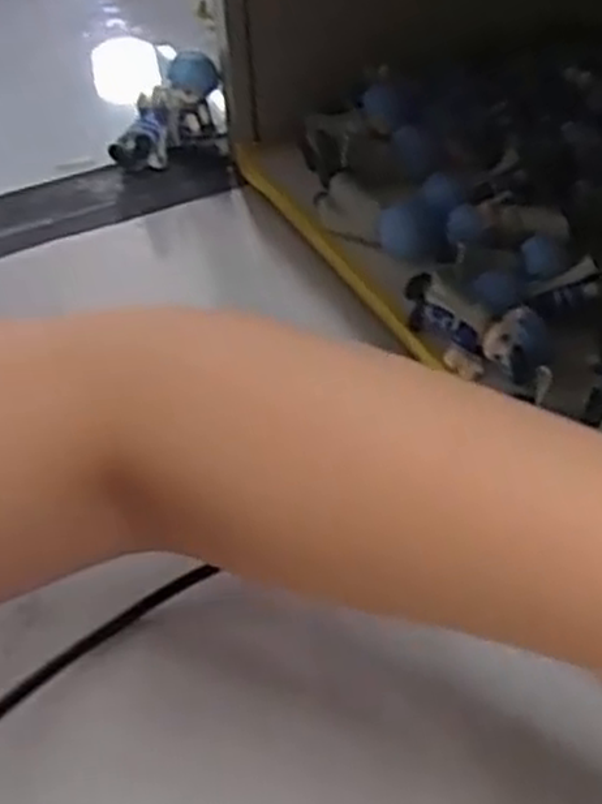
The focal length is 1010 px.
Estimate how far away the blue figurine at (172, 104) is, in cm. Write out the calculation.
Edges: (213, 60), (125, 171)
Physical size ≈ 7.8 cm
Size in the image = √((213 − 125)² + (171 − 60)²) = 142 px
Depth = focal length × physical size ÷ size in the image = 1010 × 7.8 ÷ 142 = 55.5 cm
